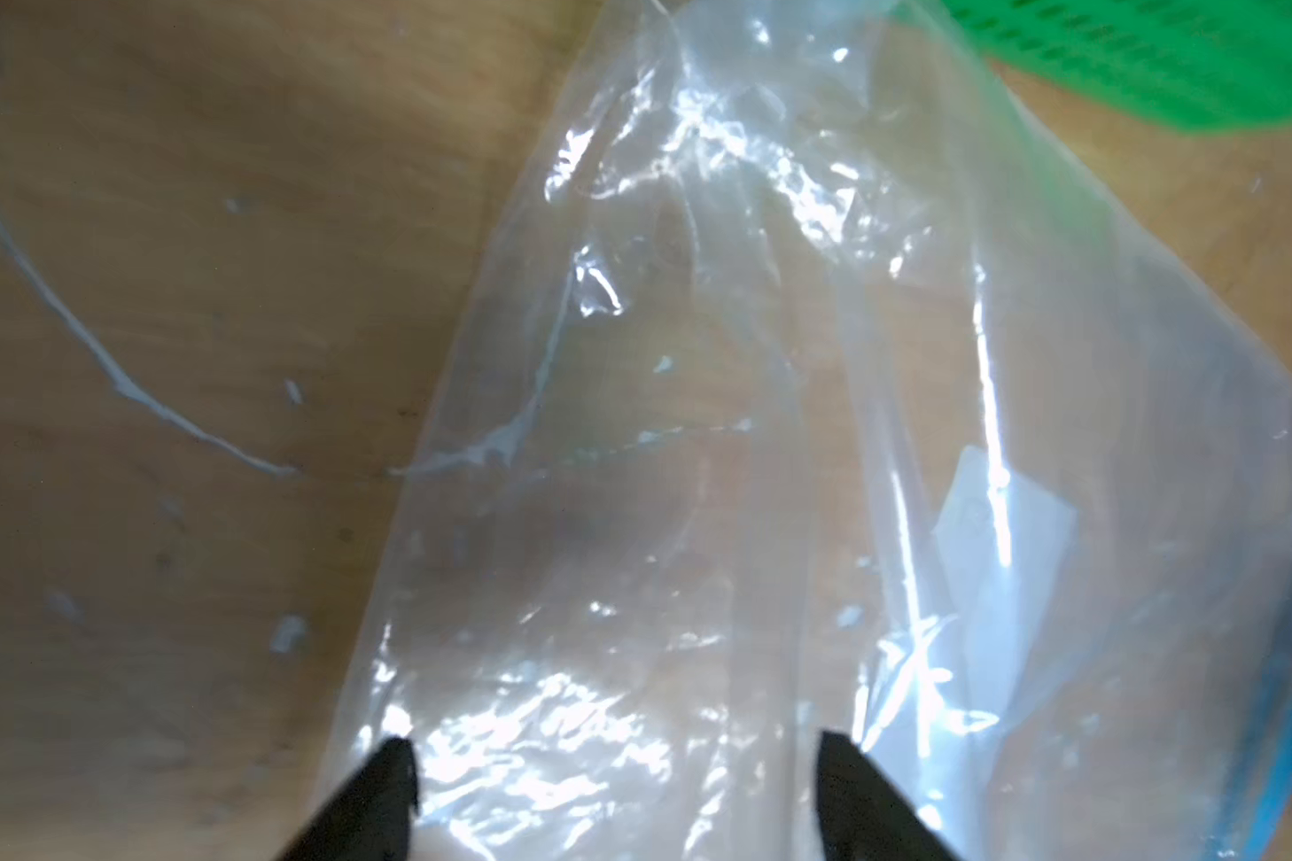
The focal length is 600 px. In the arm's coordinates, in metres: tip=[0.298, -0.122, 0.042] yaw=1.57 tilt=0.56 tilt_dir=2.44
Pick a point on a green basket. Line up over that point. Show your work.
Green basket: pixel (1216, 7)
Spot straight below the gripper: (544, 672)
Error right in the picture ~ 0.129 m
Error up in the picture ~ 0.129 m
Picture right, in the arm's axes = (cos(yaw), sin(yaw)) = (cos(1.57), sin(1.57)) = (0.001, 1.000)
Picture up, in the arm's axes = (-sin(yaw), cos(yaw)) = (-1.000, 0.001)
Move = error right * picture right + error up * picture up = 0.129 * (0.001, 1.000) + 0.129 * (-1.000, 0.001) = (-0.129, 0.129) m
Goal = tip + move = (0.298, -0.122) + (-0.129, 0.129) = (0.169, 0.007) m
Length of the move = sqrt((-0.129)**2 + 0.129**2) = 0.182 m
Lined up already (within 0.02 m)? 0.182 >= 0.02, so no
